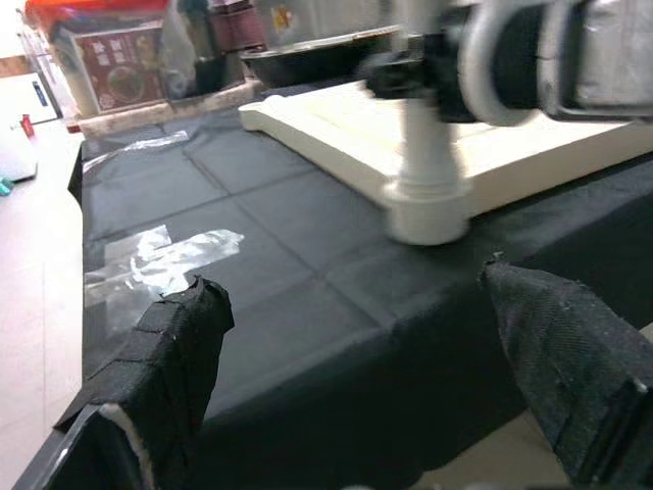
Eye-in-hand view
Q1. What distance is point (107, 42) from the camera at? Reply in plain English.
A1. 1.108 meters from the camera.

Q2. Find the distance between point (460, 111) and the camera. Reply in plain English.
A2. Depth: 0.244 meters.

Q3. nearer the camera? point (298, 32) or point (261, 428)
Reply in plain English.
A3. I'd say point (261, 428).

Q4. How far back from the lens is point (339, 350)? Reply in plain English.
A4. Somewhere near 0.226 meters.

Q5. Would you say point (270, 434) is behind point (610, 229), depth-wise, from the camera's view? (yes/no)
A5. no

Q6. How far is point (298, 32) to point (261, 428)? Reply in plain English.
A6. ~1.037 meters

